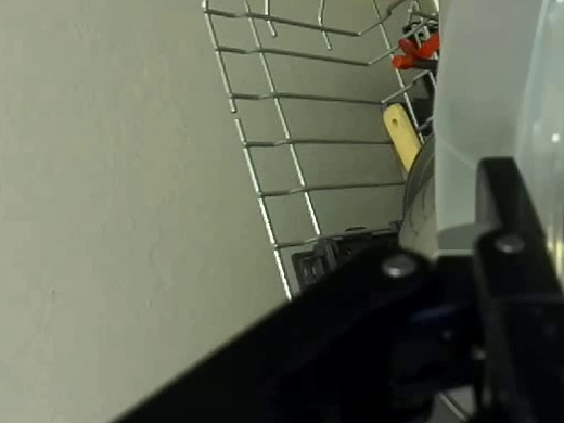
Q: Could you estimate how far pixel (354, 117) is from the camera?
A: About 73.8 cm
Q: distance camera pixel (174, 164)
A: About 68.6 cm
Q: Please report the distance between the lens and pixel (239, 227).
A: About 70.7 cm
Q: Distance of pixel (208, 168) from the lens?
A: About 70.6 cm
